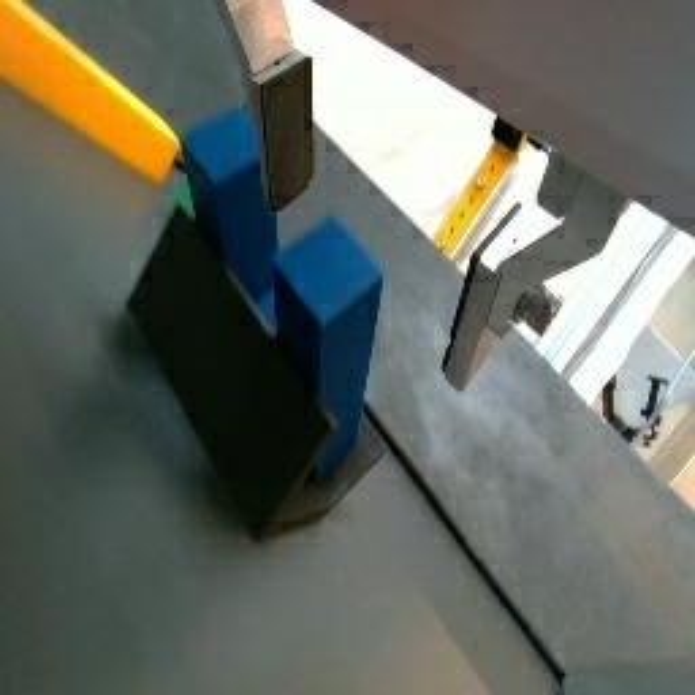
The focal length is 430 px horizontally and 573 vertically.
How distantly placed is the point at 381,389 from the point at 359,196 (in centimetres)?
22.8

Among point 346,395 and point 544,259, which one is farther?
point 346,395

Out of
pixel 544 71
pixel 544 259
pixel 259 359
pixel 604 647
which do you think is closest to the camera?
pixel 544 71

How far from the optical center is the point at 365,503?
0.897ft

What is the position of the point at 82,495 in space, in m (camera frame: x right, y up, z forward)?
(-0.077, -0.033, 0.126)

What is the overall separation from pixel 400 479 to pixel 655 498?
25.3cm

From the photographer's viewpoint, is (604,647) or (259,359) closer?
(259,359)

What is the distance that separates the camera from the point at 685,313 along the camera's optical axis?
3.13 meters

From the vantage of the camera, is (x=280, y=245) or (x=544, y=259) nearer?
(x=544, y=259)

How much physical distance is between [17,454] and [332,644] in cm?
11.7

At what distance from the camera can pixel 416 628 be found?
216mm

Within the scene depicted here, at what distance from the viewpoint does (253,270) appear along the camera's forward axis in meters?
0.21

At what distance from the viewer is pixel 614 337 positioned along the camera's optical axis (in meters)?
0.50

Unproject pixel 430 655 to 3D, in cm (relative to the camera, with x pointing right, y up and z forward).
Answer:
(4.5, -11.3, 20.9)

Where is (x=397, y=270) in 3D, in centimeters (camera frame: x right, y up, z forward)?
(6.8, 7.1, 49.8)

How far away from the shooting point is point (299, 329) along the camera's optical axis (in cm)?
15.8

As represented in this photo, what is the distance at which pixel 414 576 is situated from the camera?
25.4cm

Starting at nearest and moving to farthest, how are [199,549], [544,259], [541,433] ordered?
[544,259], [199,549], [541,433]

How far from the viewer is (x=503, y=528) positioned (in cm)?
36.3

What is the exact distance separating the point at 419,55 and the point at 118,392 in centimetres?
14.8

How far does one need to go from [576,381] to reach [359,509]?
1.203ft

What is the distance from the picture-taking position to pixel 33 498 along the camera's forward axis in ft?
0.38

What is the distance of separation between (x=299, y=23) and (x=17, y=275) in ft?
2.20
